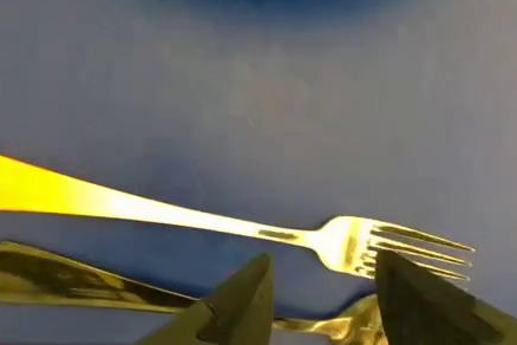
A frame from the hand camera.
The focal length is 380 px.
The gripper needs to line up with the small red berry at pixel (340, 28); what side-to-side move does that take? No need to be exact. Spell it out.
no small red berry in this image
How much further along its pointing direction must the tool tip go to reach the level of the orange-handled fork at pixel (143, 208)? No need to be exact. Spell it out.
two centimetres
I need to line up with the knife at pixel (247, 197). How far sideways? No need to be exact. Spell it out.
not visible
